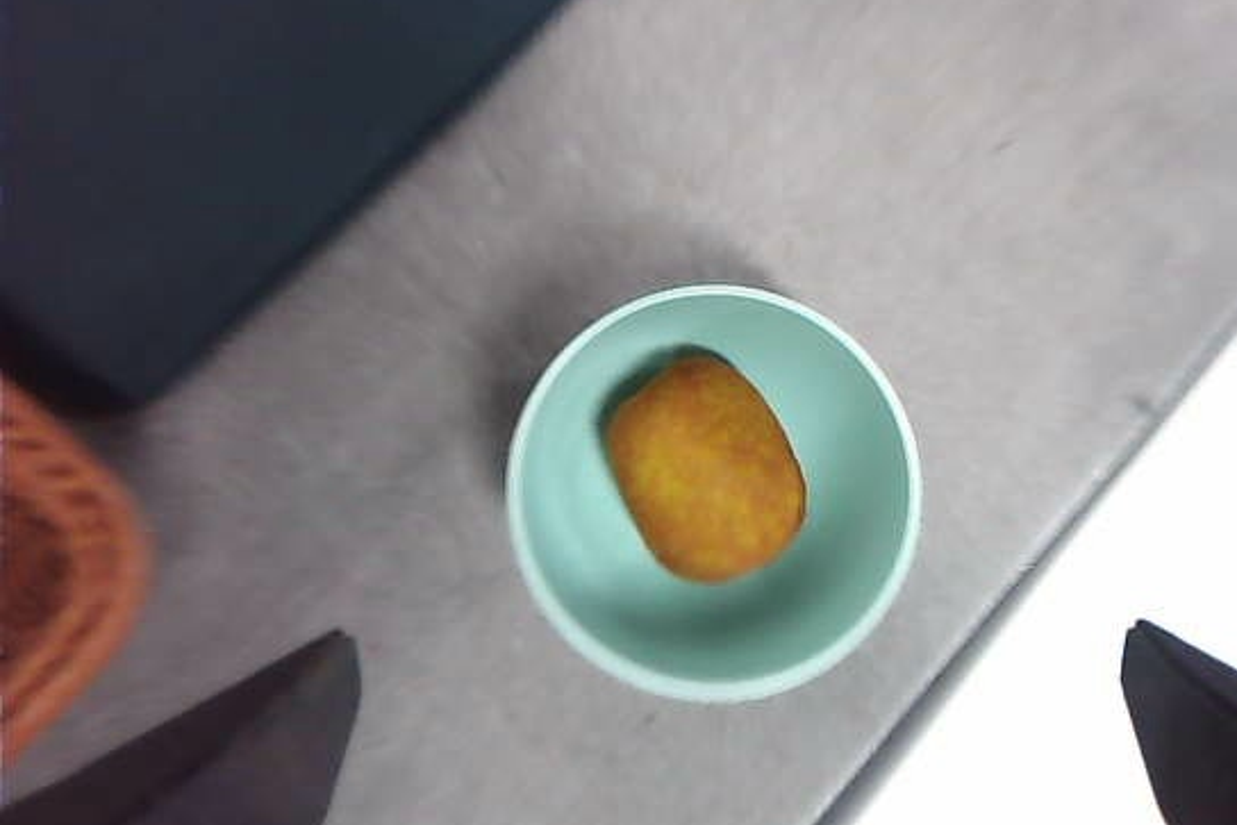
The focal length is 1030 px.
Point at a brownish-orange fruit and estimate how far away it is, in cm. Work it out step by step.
Position in the image: (710, 478)
Edges: (658, 374), (756, 569)
Size in pixels = √((756 − 658)² + (569 − 374)²) = 218 px
Real size ≈ 6.8 cm
Distance from the camera = focal length × real size / size in pixels = 1030 × 6.8 / 218 = 32.1 cm
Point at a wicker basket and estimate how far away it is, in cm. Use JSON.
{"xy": [73, 542], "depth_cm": 26.6}
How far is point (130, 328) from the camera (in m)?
0.33
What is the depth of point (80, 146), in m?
0.34
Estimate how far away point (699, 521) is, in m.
0.31
